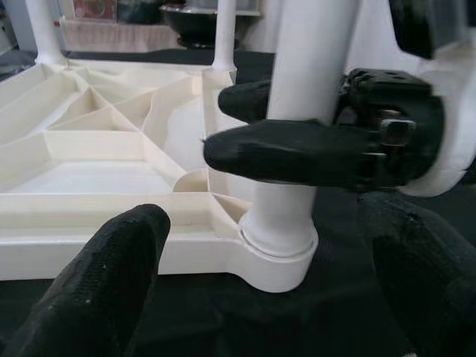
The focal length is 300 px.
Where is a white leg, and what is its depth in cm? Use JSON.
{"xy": [224, 62], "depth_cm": 58.9}
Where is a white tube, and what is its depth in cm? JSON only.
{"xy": [316, 26], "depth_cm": 12.9}
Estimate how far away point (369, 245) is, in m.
0.09
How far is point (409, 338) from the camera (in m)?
0.07
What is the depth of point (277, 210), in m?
0.18
